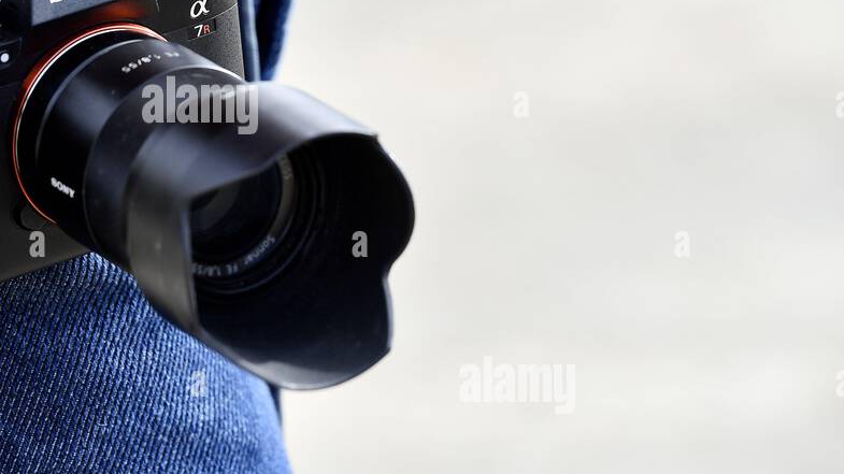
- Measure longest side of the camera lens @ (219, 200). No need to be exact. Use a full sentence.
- Measured along its longest side, the camera lens @ (219, 200) is about 120 mm.
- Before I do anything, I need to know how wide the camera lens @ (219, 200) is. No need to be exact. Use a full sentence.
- The width of the camera lens @ (219, 200) is 70 mm.
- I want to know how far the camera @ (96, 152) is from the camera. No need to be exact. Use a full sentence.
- Seen from the camera, the camera @ (96, 152) lies at a depth of 688 mm.
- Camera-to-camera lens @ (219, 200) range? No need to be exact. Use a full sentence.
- The camera's distance to the camera lens @ (219, 200) comes out to 717 mm.
